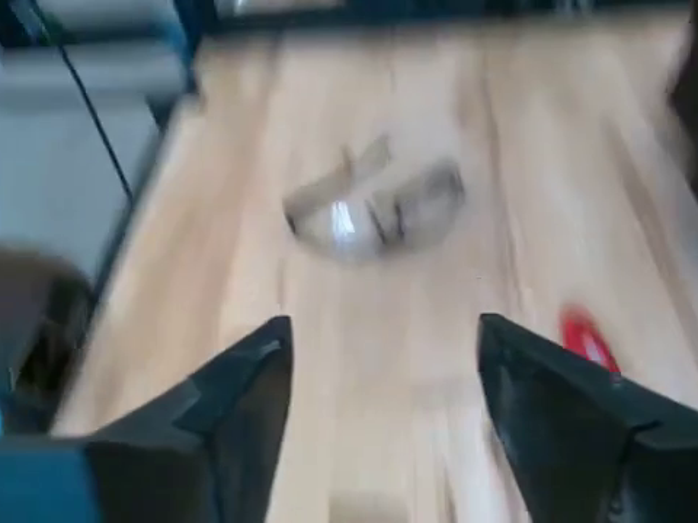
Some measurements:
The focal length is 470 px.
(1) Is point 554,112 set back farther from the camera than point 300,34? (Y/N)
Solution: N
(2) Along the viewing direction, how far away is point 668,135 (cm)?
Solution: 40 cm
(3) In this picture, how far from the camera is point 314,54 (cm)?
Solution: 53 cm
